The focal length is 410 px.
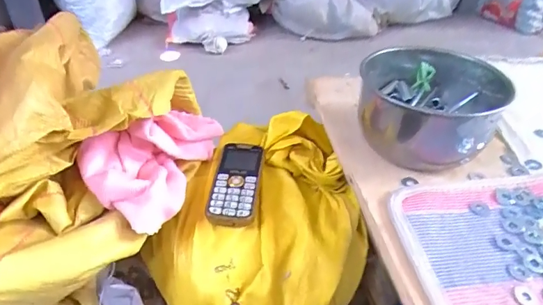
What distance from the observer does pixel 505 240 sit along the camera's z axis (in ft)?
1.271

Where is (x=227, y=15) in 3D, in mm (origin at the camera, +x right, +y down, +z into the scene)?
(-226, -700, 2075)

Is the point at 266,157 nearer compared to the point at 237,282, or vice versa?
the point at 237,282

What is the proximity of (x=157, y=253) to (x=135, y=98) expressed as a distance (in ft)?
0.671

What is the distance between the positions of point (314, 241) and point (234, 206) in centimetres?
10.3

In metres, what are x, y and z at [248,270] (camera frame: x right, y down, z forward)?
(-0.026, 0.129, 0.444)

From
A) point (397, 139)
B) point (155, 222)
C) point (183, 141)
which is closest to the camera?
point (155, 222)

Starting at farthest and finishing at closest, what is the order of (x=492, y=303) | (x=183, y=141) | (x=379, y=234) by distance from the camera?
(x=183, y=141)
(x=379, y=234)
(x=492, y=303)

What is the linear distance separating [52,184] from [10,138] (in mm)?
96

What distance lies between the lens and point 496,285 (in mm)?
347

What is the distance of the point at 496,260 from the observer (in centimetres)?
36.8

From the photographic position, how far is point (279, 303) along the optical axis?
17.02 inches

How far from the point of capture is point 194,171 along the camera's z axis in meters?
0.535

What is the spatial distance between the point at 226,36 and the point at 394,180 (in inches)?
61.78

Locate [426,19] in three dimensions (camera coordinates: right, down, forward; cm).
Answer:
(94.6, -81.0, 247.8)

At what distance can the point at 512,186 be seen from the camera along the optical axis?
451mm

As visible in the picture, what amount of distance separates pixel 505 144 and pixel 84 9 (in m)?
1.415

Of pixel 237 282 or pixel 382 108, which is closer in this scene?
pixel 237 282

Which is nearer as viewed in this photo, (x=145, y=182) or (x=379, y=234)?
(x=379, y=234)

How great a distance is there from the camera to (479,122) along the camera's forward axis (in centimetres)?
42.1

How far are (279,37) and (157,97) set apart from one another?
1.652 metres

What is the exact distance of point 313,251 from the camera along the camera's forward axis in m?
0.467

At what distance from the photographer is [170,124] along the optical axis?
50.7 cm
